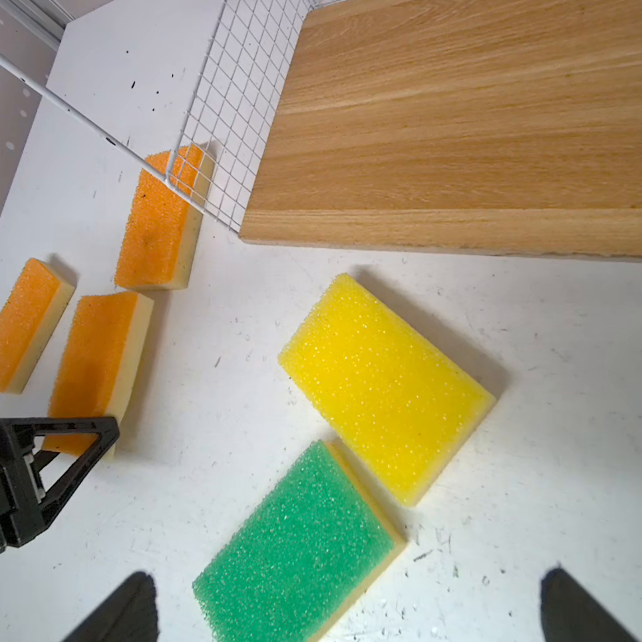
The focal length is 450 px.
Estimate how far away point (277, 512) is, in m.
0.252
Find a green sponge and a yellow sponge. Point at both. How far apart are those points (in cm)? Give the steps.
Green sponge: pixel (303, 557), depth ≈ 23.8 cm
Yellow sponge: pixel (400, 404), depth ≈ 23.5 cm
Difference across the image ≈ 9.2 cm
Depth difference = 23.8 - 23.5 = 0.3 cm
Straight-line distance = √(difference across the image² + depth difference²) = √(9.2² + 0.3²) = 9.2 cm
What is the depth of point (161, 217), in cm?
37.1
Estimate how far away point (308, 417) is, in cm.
28.2
